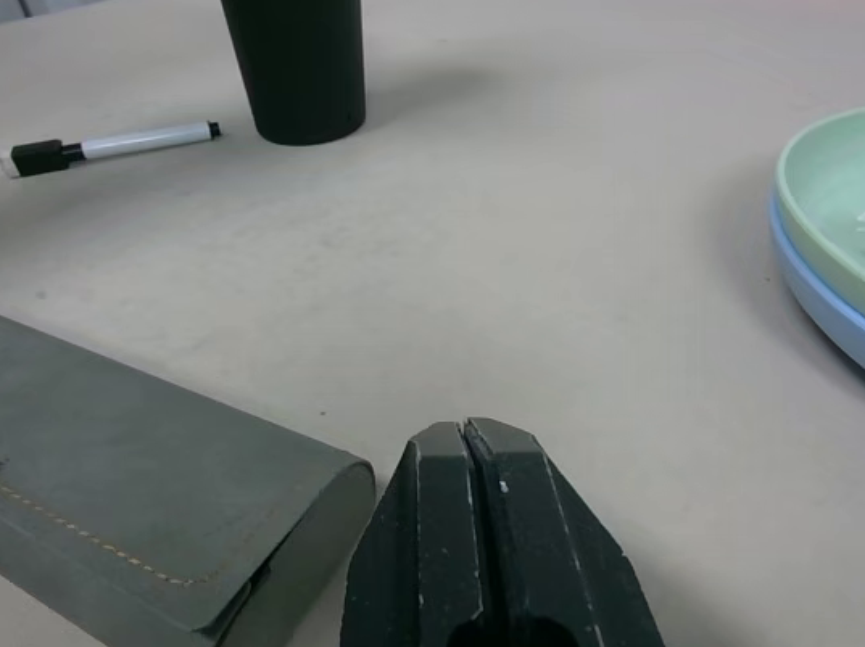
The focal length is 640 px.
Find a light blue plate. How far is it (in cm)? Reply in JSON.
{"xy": [848, 335], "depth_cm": 14.7}
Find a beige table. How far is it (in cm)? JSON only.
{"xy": [558, 264], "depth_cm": 20.7}
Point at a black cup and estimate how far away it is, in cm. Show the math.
Position in the image: (295, 63)
Endpoints: (241, 69), (363, 63)
Size in pixels = √((363 − 241)² + (69 − 63)²) = 122 px
Actual size ≈ 5.4 cm
Distance from the camera = focal length × actual size / size in pixels = 640 × 5.4 / 122 = 28.3 cm
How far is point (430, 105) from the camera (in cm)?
31.4
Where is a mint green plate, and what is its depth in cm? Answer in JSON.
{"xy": [831, 193], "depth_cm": 19.8}
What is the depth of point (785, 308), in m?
0.182
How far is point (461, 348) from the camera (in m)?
0.181
